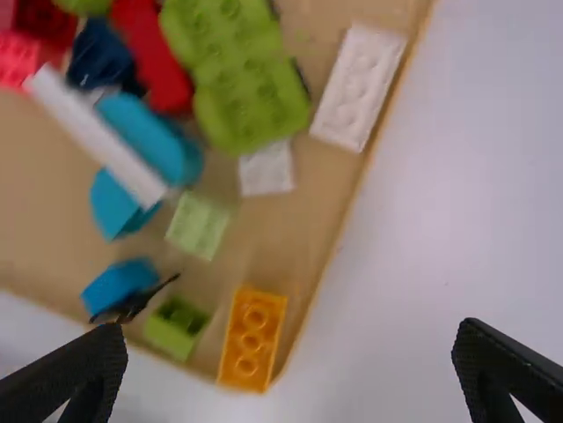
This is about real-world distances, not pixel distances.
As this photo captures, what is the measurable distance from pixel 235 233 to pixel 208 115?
78mm

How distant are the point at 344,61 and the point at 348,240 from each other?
10.5cm

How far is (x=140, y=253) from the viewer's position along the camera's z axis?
0.235 metres

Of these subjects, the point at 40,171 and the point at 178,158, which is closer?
the point at 178,158

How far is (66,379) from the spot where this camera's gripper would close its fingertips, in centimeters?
5.3

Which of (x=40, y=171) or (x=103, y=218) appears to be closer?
(x=103, y=218)

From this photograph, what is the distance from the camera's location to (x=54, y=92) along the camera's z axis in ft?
0.604

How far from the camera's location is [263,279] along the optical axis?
0.735 feet

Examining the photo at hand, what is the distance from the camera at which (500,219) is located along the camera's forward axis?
0.203m

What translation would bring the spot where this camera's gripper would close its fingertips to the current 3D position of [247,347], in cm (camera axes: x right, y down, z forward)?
(-2.6, 4.6, 11.4)

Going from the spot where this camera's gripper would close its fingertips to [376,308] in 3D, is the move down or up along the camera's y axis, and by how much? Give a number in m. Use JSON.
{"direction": "down", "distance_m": 0.026}

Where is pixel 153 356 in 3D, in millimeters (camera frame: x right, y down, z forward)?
(-92, 96, 231)

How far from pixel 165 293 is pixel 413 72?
0.212m

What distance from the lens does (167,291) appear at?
0.234 meters

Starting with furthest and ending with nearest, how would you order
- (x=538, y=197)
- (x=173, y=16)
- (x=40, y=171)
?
(x=40, y=171), (x=538, y=197), (x=173, y=16)

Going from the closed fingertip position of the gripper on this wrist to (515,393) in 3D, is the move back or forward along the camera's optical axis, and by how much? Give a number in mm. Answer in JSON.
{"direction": "back", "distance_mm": 24}

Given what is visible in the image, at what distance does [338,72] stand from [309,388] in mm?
202

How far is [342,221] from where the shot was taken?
8.30 inches

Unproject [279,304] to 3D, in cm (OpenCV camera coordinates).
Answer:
(-0.6, 5.3, 20.5)

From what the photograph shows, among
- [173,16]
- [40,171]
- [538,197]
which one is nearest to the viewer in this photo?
[173,16]

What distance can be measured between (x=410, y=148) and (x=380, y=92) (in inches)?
1.53

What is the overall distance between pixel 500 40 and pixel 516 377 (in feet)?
0.633

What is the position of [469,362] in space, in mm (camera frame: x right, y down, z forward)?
(46, 38, 88)

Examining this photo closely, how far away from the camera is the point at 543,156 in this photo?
196 mm

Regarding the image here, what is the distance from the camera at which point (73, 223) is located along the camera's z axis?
23.9 centimetres

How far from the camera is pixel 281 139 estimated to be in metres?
0.201
